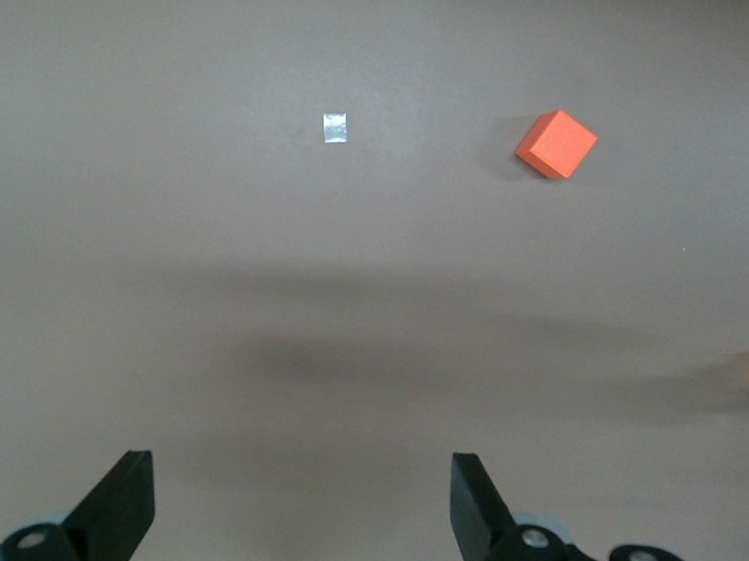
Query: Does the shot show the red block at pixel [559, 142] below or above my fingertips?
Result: In the shot, the red block at pixel [559, 142] is above the fingertips.
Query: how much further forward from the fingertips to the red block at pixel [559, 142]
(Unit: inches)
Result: 13.8 in in the pointing direction.
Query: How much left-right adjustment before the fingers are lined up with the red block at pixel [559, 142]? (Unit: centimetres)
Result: Looks like 23.1 cm to the right.
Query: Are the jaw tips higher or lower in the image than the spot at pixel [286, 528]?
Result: The jaw tips are higher in the image.
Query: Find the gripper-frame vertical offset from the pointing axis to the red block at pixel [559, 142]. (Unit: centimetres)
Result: Shift 16.1 cm up.
